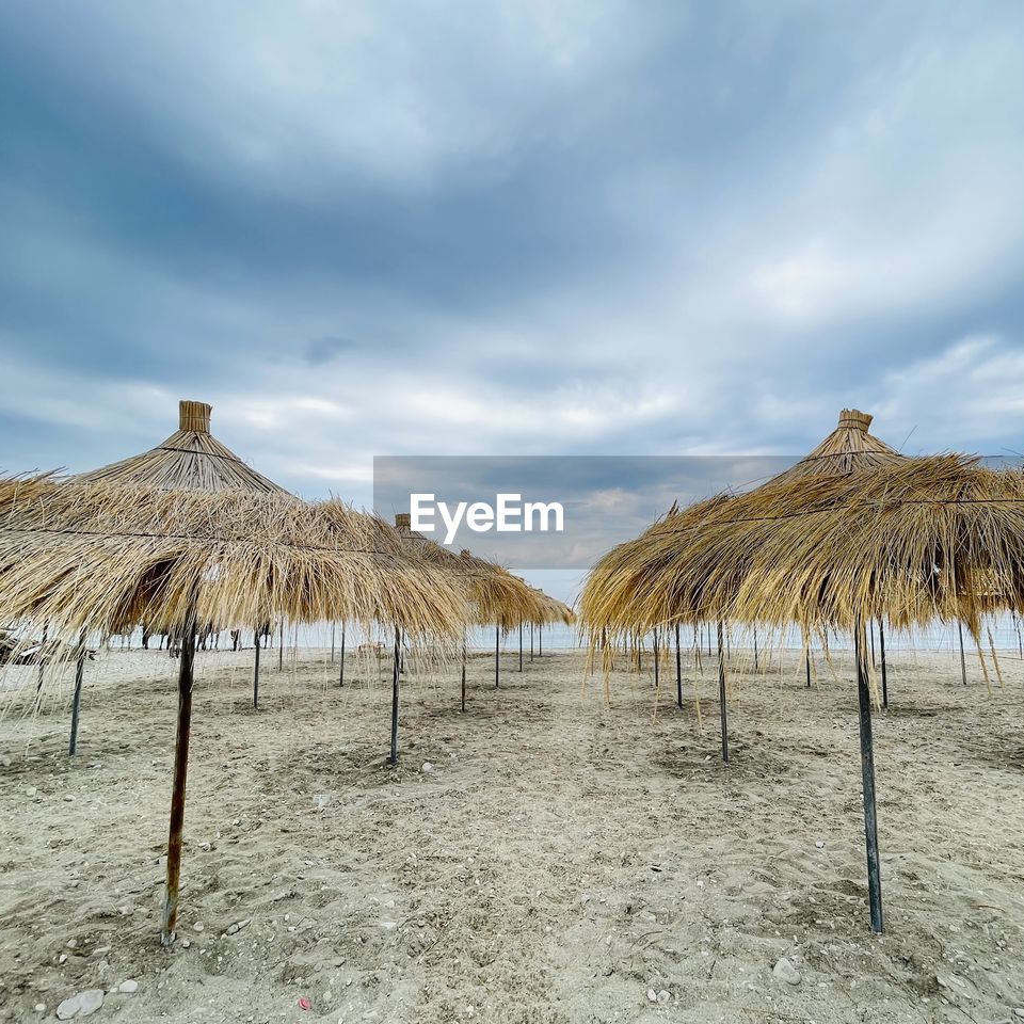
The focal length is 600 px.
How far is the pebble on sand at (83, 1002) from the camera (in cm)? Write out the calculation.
Edge pixels: (55, 1011), (104, 997)
Actual size ≈ 21.9 cm
Size in pixels = √((104 - 55)² + (1011 - 997)²) = 51 px
Depth = focal length × actual size / size in pixels = 600 × 21.9 / 51 = 257.6 cm
